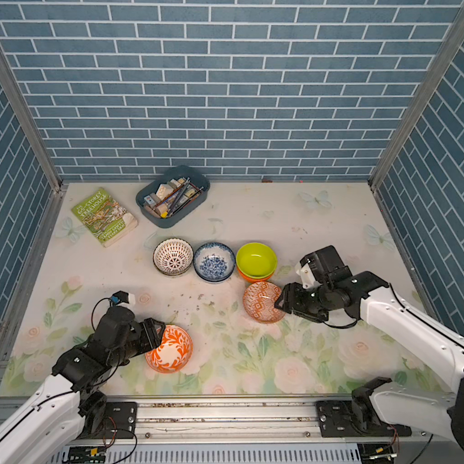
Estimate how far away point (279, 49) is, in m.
0.90
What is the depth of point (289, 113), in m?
1.05
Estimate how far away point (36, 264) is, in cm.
103.5
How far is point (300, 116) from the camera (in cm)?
106.8
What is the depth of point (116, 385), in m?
0.80
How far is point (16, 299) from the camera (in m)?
0.99
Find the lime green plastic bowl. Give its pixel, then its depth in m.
(256, 261), 0.985 m
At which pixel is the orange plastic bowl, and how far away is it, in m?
(247, 277), 0.917 m
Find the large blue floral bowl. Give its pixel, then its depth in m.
(213, 262), 0.988 m
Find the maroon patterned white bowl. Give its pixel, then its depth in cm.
(172, 256), 99.5 cm
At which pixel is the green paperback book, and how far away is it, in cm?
(108, 222), 107.7 cm
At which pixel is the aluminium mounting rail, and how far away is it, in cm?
(161, 421), 76.3 cm
